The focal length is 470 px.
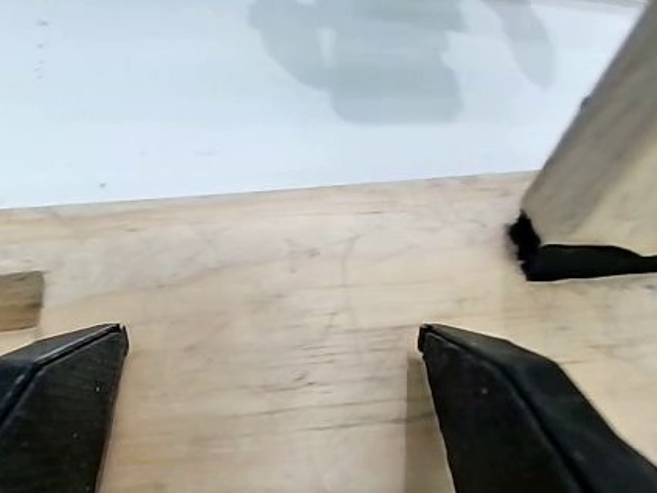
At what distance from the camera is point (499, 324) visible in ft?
0.375

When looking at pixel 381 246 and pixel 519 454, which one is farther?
pixel 381 246

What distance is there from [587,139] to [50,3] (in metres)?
0.190

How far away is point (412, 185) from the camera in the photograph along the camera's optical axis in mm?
133

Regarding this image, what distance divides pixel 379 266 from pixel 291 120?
0.066 m

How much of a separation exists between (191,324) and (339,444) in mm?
42

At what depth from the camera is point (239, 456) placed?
0.289 ft

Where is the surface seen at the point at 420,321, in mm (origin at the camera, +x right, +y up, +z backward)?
(21, -18, -112)

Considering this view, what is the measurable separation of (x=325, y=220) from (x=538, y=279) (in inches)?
2.14

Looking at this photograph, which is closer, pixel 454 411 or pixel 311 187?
pixel 454 411

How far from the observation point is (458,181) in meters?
0.136

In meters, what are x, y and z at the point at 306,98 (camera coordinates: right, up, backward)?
(-0.008, 0.049, -0.167)

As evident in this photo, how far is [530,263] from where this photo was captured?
0.121 metres

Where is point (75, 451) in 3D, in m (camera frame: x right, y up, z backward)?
(-0.040, -0.033, -0.069)

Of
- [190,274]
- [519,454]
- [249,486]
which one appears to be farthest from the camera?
[190,274]

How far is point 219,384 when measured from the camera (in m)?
0.095

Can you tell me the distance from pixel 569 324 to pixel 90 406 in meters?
0.106

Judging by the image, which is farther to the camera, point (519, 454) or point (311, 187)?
point (311, 187)

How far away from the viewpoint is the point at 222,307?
107mm

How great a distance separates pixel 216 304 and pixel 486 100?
0.392 feet

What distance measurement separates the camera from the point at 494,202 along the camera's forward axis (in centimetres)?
13.3

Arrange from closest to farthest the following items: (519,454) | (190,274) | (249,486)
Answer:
1. (519,454)
2. (249,486)
3. (190,274)

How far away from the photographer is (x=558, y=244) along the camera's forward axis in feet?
0.384
